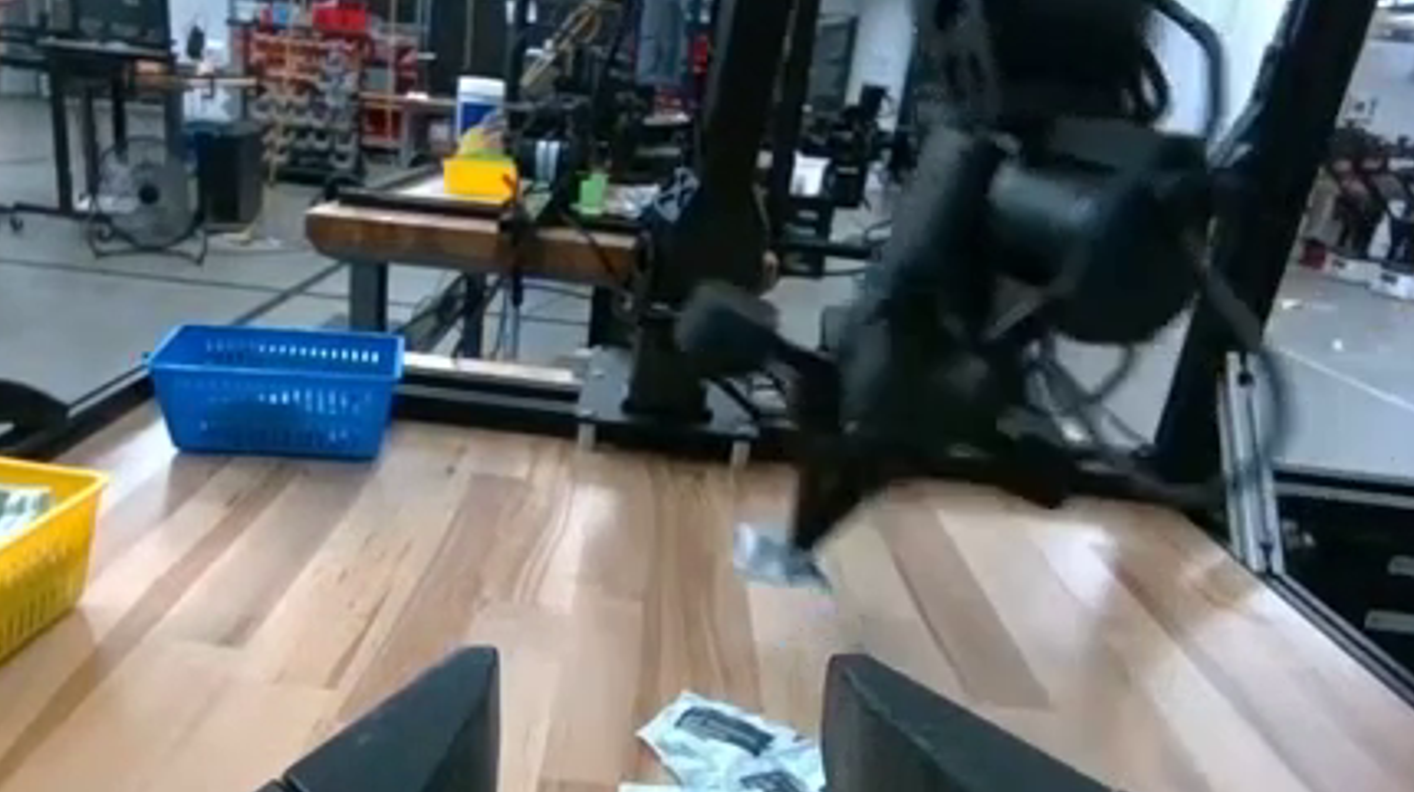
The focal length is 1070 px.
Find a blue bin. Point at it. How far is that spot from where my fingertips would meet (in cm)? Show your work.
Where the fingertips would meet: pixel (680, 722), depth ≈ 11.0 cm
Blue bin: pixel (281, 392), depth ≈ 65.9 cm
Ahead = object depth - fingertip depth = 65.9 - 11.0 = 54.9 cm
Right of the fingertips ≈ -19.6 cm
Down from the fingertips ≈ -10.7 cm
Straight-line distance = sqrt(ahead^2 + right^2 + down^2) = sqrt(54.9^2 + (-19.6)^2 + (-10.7)^2) = 59.3 cm
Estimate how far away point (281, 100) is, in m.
3.969
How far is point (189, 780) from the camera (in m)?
0.375
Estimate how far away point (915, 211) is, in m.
0.431
